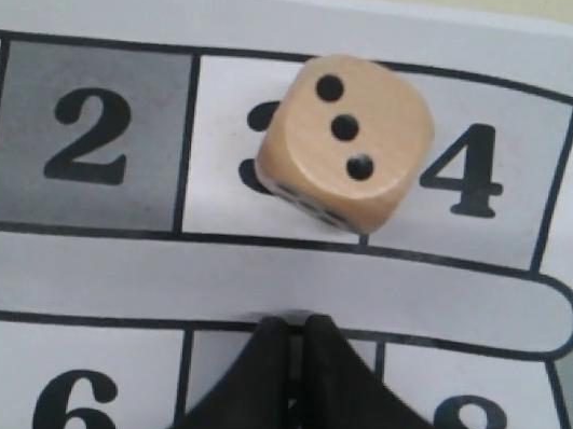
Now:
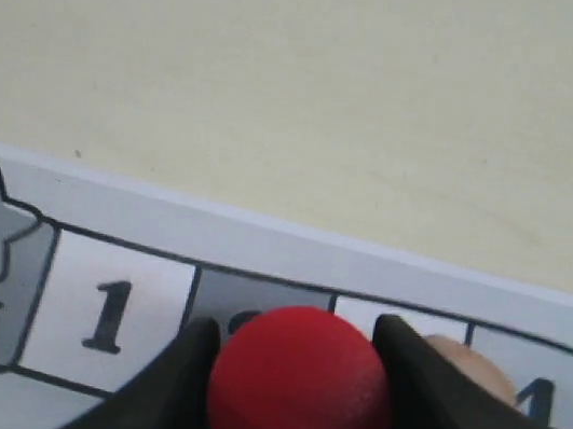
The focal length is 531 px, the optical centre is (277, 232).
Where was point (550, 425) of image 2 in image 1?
[491, 183]
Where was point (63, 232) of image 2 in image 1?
out of view
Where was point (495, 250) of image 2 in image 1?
out of view
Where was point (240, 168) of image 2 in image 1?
out of view
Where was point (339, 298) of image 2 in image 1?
[204, 58]
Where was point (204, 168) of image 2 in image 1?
out of view
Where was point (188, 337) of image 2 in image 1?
on the gripper
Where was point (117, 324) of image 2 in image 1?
out of view
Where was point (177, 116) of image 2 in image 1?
out of view
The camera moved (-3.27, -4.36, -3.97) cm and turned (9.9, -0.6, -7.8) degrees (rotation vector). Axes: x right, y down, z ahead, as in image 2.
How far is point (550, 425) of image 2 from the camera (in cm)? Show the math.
Same point in image 1: (491, 183)
Lens distortion: small
With the camera's turn undone = (491, 183) rotated by (-9.9, 0.6, 7.8) degrees = (497, 305)
Shift in y = 305 - 425 = -120 px
Pixels from centre = 305 - 232 = 73 px
Depth = (focal length * move down - pixels from centre * move ahead) / shift = (531 * (-4.36) - 73 * (-3.97)) / (-120) = (-2315.16 - (-289.81)) / (-120) = -2025.35 / (-120) = 16.9 cm
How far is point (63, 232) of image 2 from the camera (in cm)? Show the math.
Same point in image 1: out of view, so can't triangulate
Depth ~ 17.6 cm
